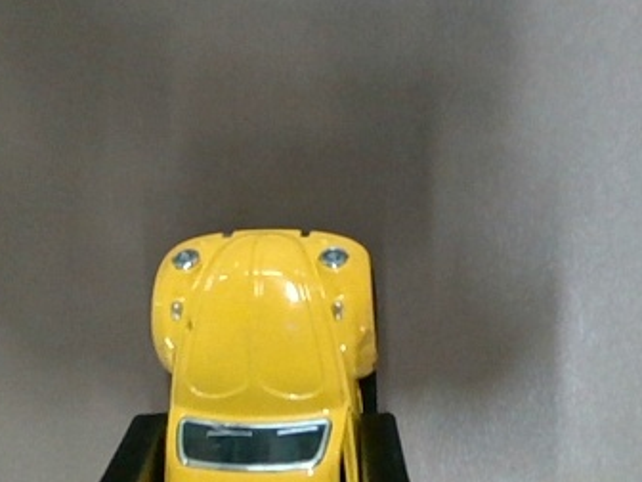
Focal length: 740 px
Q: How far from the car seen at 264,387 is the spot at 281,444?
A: Roughly 1.1 cm.
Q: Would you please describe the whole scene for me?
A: A shiny yellow toy car, shaped like a classic Beetle, sits at the bottom of the view with its rounded bonnet pointing towards the top. Black gripper jaws are visible on either side of it at the lower edge. The rest of the view is a plain grey surface with soft shadows.
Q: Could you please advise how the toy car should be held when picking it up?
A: Gently, by both sides of the body.
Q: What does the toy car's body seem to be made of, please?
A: It seems to be made of glossy painted metal or hard plastic.
